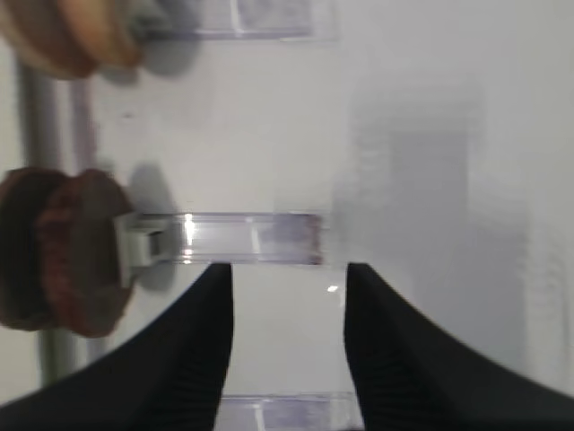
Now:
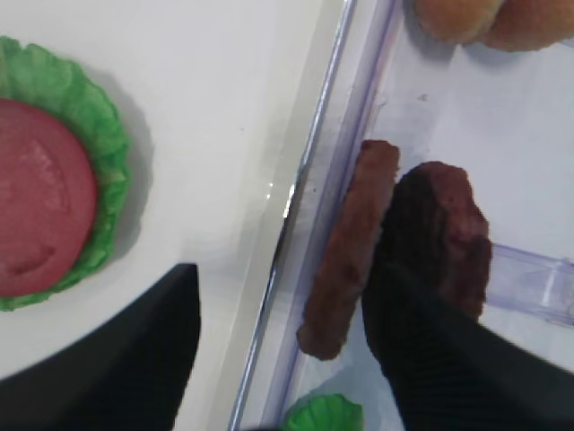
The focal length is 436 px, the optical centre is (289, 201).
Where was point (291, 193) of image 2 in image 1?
hidden
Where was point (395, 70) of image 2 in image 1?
[99, 102]
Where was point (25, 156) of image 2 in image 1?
out of view
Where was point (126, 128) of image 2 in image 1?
out of view
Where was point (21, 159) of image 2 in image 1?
out of view
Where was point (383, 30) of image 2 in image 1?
hidden
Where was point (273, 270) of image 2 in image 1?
hidden
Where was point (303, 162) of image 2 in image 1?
hidden
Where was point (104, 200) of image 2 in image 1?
out of view
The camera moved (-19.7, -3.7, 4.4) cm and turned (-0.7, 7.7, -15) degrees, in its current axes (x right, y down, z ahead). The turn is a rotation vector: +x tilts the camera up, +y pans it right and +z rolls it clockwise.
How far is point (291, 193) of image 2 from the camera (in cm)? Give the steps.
Same point in image 1: hidden, so can't triangulate
Estimated depth ~ 22.8 cm
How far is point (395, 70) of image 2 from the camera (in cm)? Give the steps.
Same point in image 1: (99, 102)
Lens distortion: small
Without the rotation = (99, 102) rotated by (0.7, -7.7, 15) degrees = (61, 32)
Parallax in x = 61 - 395 = -334 px
Pixels from centre = 61 - 289 = -228 px
Depth = (focal length * move right - pixels from centre * move ahead) / parallax = (436 * (-19.7) - (-228) * 4.4) / (-334) = (-8589.2 - (-1003.2)) / (-334) = -7586 / (-334) = 22.7 cm
